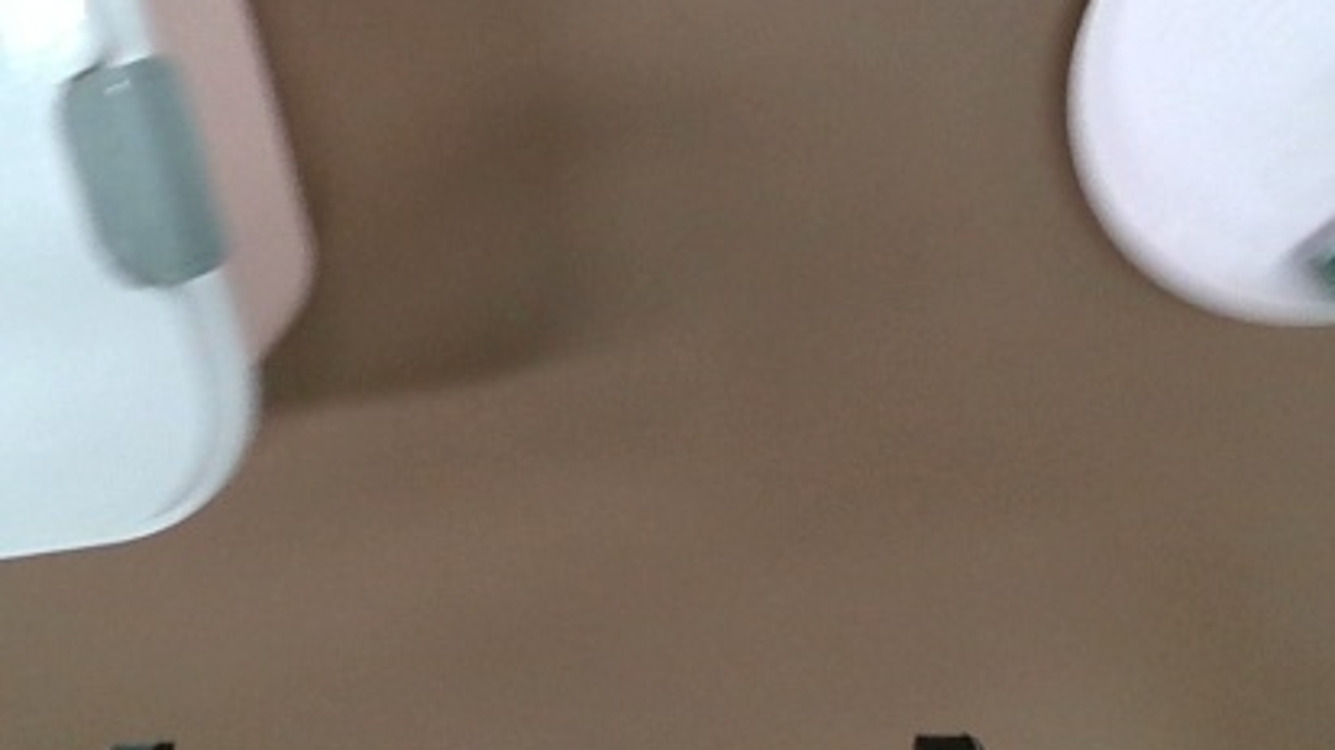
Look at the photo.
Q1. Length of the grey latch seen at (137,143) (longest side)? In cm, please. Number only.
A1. 6.6

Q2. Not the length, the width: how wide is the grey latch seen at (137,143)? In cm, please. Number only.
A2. 3.6

